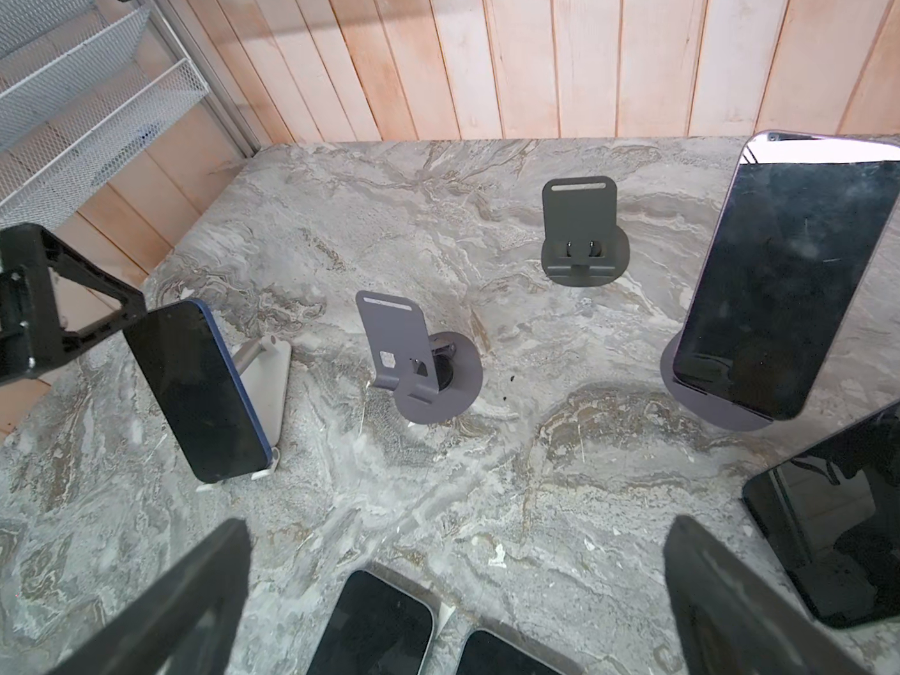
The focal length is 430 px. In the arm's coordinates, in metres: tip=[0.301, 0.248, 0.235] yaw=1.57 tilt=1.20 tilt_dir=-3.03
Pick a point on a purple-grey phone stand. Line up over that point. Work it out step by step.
Purple-grey phone stand: at (428, 369)
Going straight down, the gripper lands at: (556, 635)
Error right in the image ≈ -0.064 m
Error up in the image ≈ 0.147 m
Image right, in the arm's axes = (cos(yaw), sin(yaw)) = (cos(1.57), sin(1.57)) = (0.001, 1.000)
Image up, in the arm's axes = (-sin(yaw), cos(yaw)) = (-1.000, 0.001)
Move = error right × image right + error up × image up = -0.064 × (0.001, 1.000) + 0.147 × (-1.000, 0.001) = (-0.147, -0.064) m
Target = tip + move = (0.301, 0.248) + (-0.147, -0.064) = (0.154, 0.184) m
Distance to move = √((-0.147)² + (-0.064)²) = 0.160 m
Lined up already (within 0.02 m)? 0.160 ≥ 0.02, so no
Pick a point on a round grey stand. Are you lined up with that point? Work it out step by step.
Round grey stand: at (453, 401)
Going straight down, the gripper lands at: (556, 635)
Error right in the image ≈ -0.062 m
Error up in the image ≈ 0.152 m
Image right, in the arm's axes = (cos(yaw), sin(yaw)) = (cos(1.57), sin(1.57)) = (0.001, 1.000)
Image up, in the arm's axes = (-sin(yaw), cos(yaw)) = (-1.000, 0.001)
Move = error right × image right + error up × image up = -0.062 × (0.001, 1.000) + 0.152 × (-1.000, 0.001) = (-0.152, -0.062) m
Target = tip + move = (0.301, 0.248) + (-0.152, -0.062) = (0.149, 0.186) m
Distance to move = √((-0.152)² + (-0.062)²) = 0.164 m
Lined up (within 0.02 m)? 0.164 ≥ 0.02, so no
